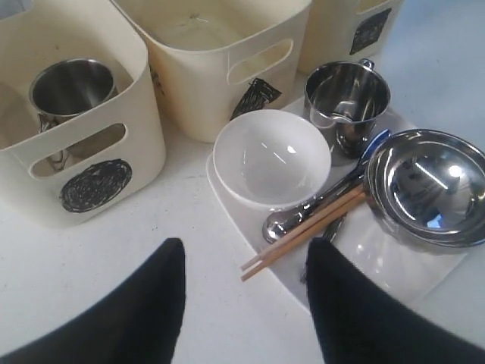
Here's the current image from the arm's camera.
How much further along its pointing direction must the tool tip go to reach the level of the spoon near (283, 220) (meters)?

I'd say 0.226 m.

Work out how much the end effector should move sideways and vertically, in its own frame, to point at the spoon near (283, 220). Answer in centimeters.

It's 4.0 cm right and 10.9 cm down in the gripper's frame.

